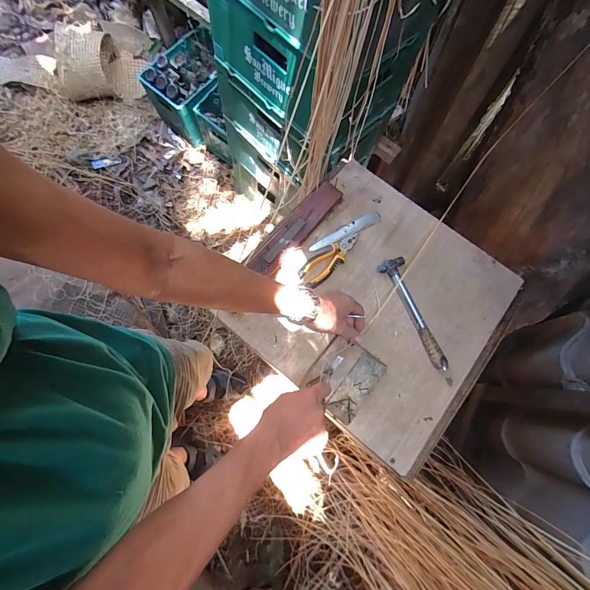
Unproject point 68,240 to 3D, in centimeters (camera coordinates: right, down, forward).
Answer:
(-17.7, -4.2, 23.9)

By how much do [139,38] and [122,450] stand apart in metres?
2.267

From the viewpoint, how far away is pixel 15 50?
1.685 metres

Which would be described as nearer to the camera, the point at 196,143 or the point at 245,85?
the point at 245,85

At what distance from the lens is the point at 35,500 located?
0.227 metres

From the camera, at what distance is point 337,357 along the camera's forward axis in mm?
560

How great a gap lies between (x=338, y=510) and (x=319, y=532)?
0.105 m

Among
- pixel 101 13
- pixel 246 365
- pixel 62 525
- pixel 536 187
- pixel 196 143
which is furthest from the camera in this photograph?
pixel 101 13

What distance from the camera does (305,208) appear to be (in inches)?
25.43

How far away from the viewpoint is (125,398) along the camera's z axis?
35.0 cm

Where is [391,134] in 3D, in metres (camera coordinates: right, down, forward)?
(0.344, -0.575, 1.086)

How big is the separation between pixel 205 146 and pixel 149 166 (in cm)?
29.4

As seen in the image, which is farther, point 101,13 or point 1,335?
point 101,13

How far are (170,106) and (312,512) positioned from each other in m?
1.759

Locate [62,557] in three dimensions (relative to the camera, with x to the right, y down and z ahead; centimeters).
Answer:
(-18.6, 21.0, 25.0)

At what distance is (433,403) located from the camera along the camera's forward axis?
22.25 inches

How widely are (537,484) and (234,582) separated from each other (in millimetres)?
997

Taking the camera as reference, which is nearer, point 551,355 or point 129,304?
point 551,355

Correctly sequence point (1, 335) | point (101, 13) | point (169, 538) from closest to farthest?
point (1, 335)
point (169, 538)
point (101, 13)

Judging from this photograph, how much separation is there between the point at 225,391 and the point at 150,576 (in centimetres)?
92.8

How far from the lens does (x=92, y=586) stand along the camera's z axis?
0.854 ft

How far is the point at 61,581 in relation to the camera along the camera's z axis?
0.877 ft

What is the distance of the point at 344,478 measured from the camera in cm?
107.6
